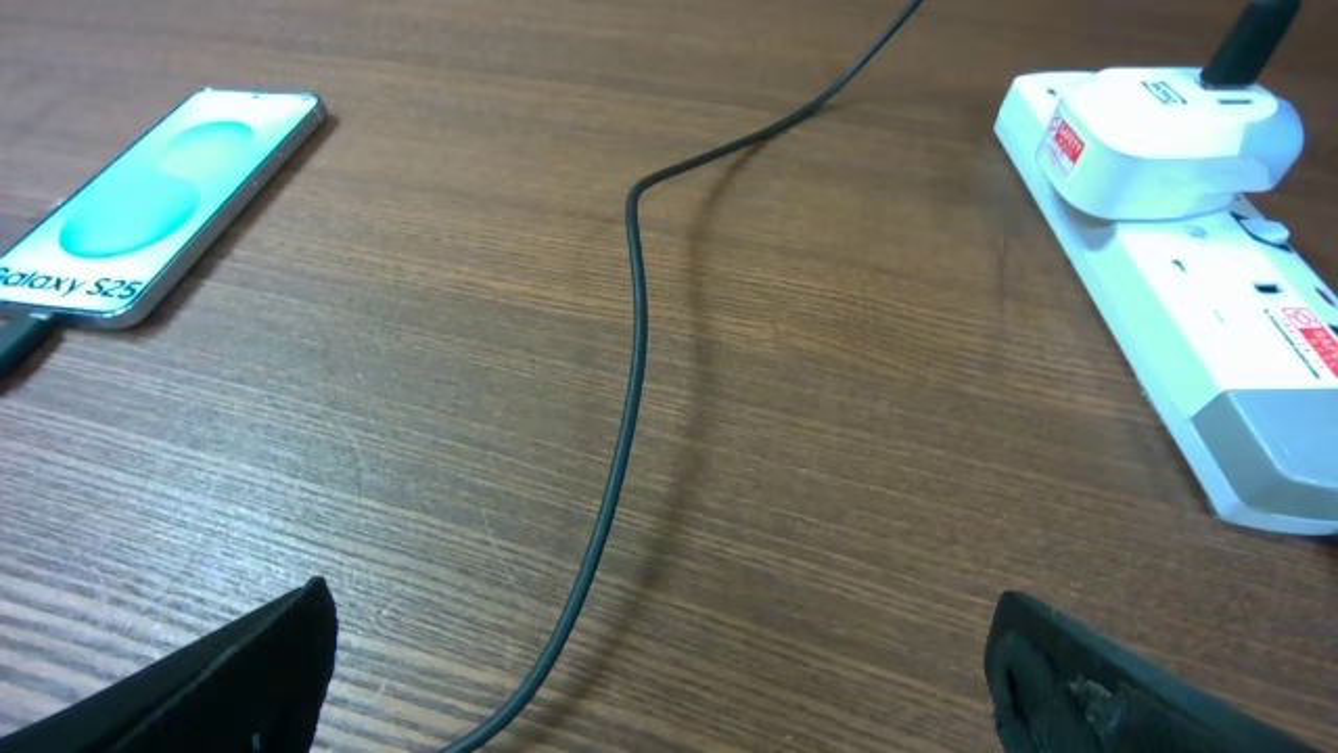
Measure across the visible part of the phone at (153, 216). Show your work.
Real span ≈ 14.4 cm
Edge pixels: (38, 315), (299, 92)
Span in the image = √((299 - 38)² + (315 - 92)²) = 343 px
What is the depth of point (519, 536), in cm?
18.5
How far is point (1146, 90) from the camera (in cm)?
21.4
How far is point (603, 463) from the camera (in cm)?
19.9
